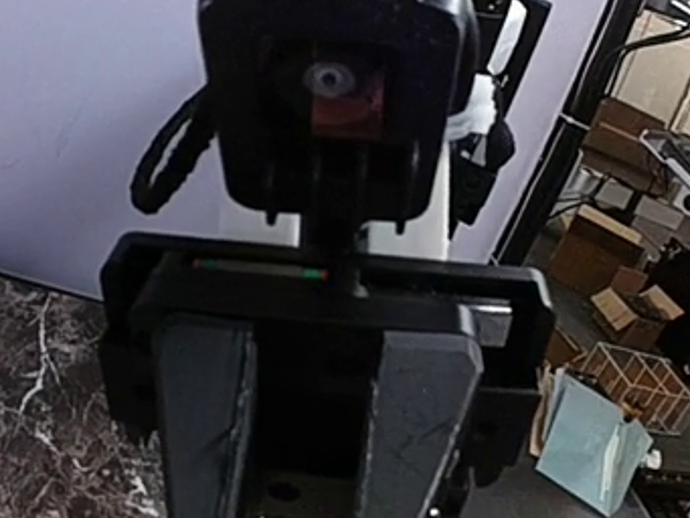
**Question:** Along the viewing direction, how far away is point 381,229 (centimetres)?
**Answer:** 17.6 centimetres

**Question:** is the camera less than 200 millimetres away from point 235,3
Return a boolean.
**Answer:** True

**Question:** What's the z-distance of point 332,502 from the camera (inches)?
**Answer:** 6.4 inches

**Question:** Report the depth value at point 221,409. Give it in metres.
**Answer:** 0.122 metres

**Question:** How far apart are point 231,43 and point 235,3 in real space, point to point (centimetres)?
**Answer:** 0.8 centimetres

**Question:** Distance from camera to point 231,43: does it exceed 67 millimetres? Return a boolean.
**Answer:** True

